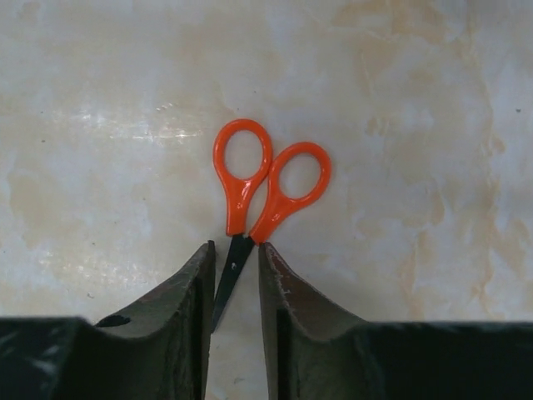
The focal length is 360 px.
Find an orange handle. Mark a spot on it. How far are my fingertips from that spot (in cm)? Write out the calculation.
Where the fingertips would meet: pixel (236, 252), depth: about 14.9 cm
Orange handle: pixel (239, 187), depth: about 14.8 cm
Ahead = object depth - fingertip depth = 14.8 - 14.9 = -0.1 cm
Right of the fingertips: about 0.1 cm
Down from the fingertips: about -2.6 cm
Total distance = sqrt(ahead^2 + right^2 + down^2) = sqrt((-0.1)^2 + 0.1^2 + (-2.6)^2) = 2.6 cm
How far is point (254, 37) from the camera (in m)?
0.140
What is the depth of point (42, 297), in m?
0.154
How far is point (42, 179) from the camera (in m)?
0.147
